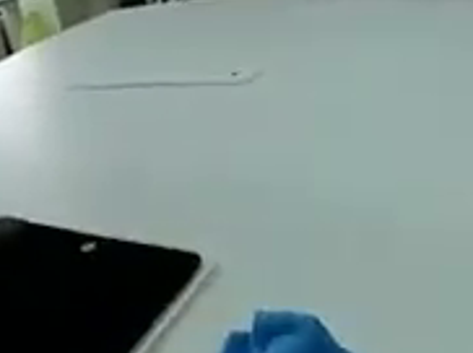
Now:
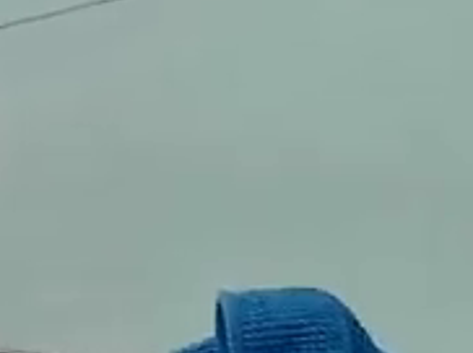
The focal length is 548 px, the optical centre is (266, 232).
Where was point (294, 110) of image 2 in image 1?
[323, 156]
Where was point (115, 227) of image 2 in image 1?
[190, 194]
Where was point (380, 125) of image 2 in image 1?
[373, 171]
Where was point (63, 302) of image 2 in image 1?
[143, 222]
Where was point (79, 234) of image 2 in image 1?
[166, 194]
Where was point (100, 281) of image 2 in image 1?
[170, 216]
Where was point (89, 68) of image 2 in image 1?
[203, 118]
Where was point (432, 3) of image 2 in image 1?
[444, 115]
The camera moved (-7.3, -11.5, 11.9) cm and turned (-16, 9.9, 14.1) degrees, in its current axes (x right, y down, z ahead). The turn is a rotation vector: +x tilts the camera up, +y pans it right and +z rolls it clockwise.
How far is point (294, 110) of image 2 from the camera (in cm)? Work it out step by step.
Match in image 1: (323, 156)
Lens distortion: small
Corrected for the turn = (323, 156) rotated by (16, -9.9, -14.1) degrees = (187, -10)
Shift in y = -10 - 110 = -120 px
Pixels from centre = -10 - 232 = -242 px
Depth = (focal length * move down - pixels from centre * move ahead) / shift = (548 * (-11.5) - (-242) * 11.9) / (-120) = (-6302 - (-2879.8)) / (-120) = -3422.2 / (-120) = 28.5 cm
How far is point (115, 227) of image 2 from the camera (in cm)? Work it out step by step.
Match in image 1: (190, 194)
Lens distortion: small
Corrected for the turn = (190, 194) rotated by (16, -9.9, -14.1) degrees = (55, 64)
Shift in y = 64 - 227 = -163 px
Pixels from centre = 64 - 232 = -168 px
Depth = (focal length * move down - pixels from centre * move ahead) / shift = (548 * (-11.5) - (-168) * 11.9) / (-163) = (-6302 - (-1999.2)) / (-163) = -4302.8 / (-163) = 26.4 cm
